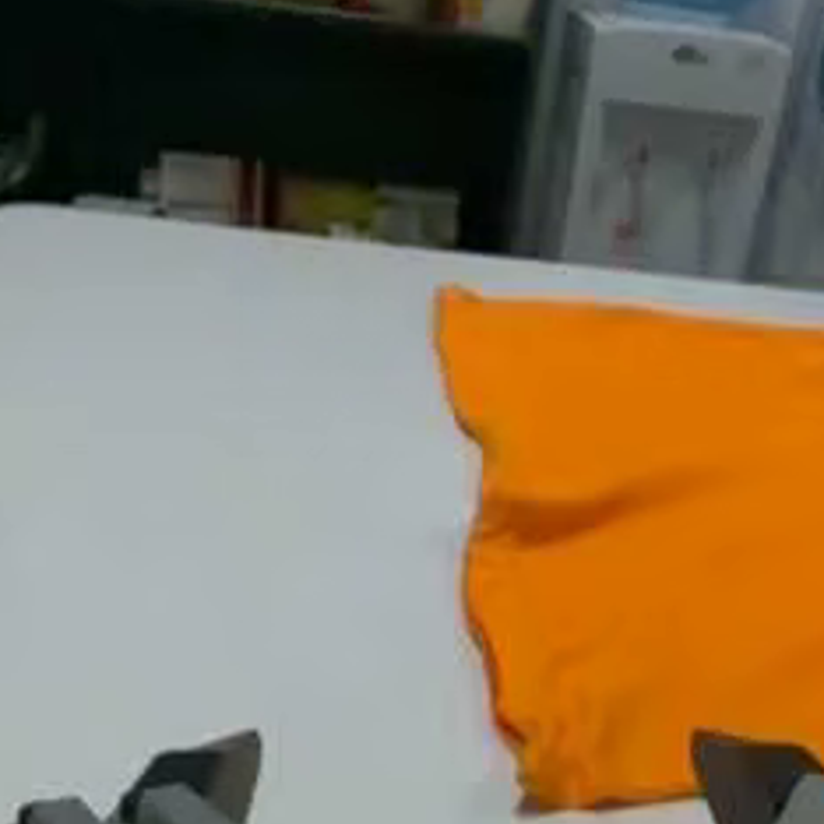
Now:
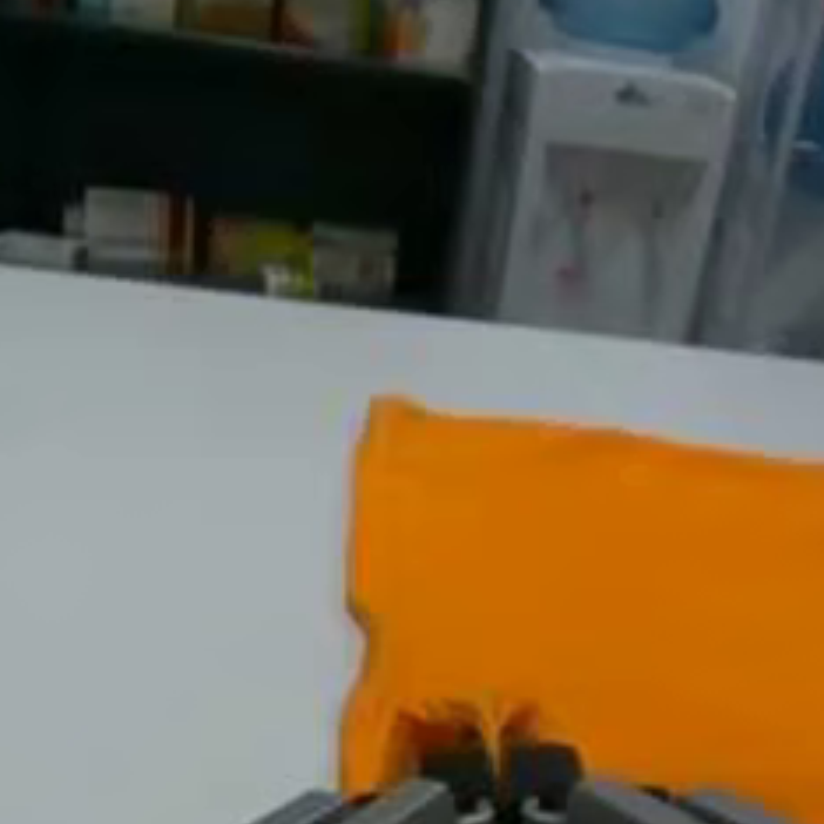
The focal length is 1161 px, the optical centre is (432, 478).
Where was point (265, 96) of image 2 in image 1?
[331, 62]
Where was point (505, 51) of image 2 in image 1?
[564, 13]
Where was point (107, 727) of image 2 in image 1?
[267, 567]
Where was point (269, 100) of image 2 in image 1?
[334, 65]
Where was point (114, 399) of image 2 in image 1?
[236, 325]
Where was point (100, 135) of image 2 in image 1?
[173, 102]
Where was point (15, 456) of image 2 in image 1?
[161, 369]
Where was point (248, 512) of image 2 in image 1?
[361, 414]
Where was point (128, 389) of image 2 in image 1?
[247, 317]
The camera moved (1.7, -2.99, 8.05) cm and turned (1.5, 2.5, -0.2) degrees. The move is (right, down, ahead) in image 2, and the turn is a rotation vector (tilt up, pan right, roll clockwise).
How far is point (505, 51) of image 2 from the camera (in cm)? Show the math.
Match in image 1: (564, 13)
Lens distortion: small
Corrected for the turn = (564, 13) rotated by (-1.5, -2.5, 0.2) degrees = (513, 50)
Shift in x = 513 - 505 = 8 px, too small to triangulate
Estimated depth ≈ 183.3 cm
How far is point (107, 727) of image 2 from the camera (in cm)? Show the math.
Match in image 1: (267, 567)
Lens distortion: small
Corrected for the turn = (267, 567) rotated by (-1.5, -2.5, 0.2) degrees = (214, 598)
Shift in y = 598 - 727 = -129 px
Pixels from centre = 598 - 478 = 120 px
Depth = (focal length × move down - pixels from centre × move ahead) / shift = (1161 × (-2.99) - 120 × 8.05) / (-129) = (-3471.39 - 966) / (-129) = -4437.39 / (-129) = 34.4 cm
